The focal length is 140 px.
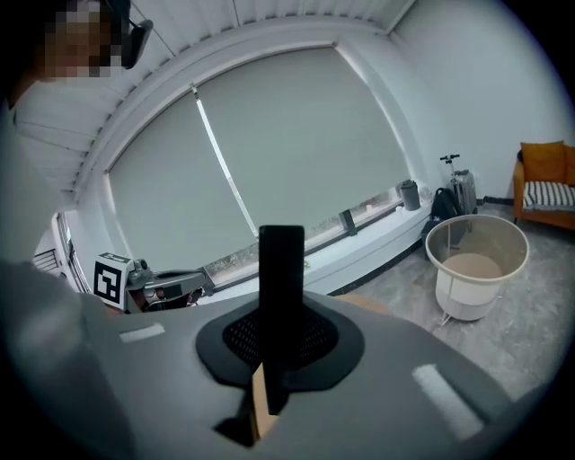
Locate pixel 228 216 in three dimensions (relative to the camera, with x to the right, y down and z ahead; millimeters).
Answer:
(-530, -74, 1162)

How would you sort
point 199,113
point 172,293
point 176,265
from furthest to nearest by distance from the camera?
point 176,265 → point 199,113 → point 172,293

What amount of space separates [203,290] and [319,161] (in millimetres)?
1825

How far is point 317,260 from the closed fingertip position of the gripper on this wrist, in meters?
1.129

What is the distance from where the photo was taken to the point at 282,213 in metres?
1.175

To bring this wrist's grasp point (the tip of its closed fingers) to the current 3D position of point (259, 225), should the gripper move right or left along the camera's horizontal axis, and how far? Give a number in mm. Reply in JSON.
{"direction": "left", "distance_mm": 245}

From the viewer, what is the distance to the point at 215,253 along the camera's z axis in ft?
3.959

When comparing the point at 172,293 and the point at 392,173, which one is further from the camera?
the point at 392,173

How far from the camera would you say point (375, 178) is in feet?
3.797

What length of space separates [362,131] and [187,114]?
1.774 meters

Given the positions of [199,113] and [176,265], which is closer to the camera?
[199,113]

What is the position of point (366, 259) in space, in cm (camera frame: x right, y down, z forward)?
(67.8, 29.4, 106.0)

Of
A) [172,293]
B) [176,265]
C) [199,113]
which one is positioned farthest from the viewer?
[176,265]

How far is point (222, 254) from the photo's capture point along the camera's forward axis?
3.968 feet

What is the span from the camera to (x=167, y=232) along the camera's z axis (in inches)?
45.27

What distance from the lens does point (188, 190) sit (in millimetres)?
1097

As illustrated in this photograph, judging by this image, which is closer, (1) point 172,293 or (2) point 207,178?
(1) point 172,293

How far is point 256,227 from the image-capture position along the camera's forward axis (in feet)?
3.904

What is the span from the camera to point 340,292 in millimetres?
1121

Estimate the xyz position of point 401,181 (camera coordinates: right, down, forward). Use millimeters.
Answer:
(1221, -466, 1174)

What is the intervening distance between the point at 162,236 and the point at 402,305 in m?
2.299

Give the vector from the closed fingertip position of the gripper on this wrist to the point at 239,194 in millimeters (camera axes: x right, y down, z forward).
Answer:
(-415, -322, 1028)

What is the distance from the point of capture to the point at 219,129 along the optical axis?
1.020 m

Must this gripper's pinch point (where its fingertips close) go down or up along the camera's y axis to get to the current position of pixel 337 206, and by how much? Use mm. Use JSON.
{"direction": "up", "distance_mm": 225}

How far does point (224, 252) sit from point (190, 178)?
0.776m

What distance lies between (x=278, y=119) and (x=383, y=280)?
1.742 metres

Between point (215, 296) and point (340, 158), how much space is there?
185.7cm
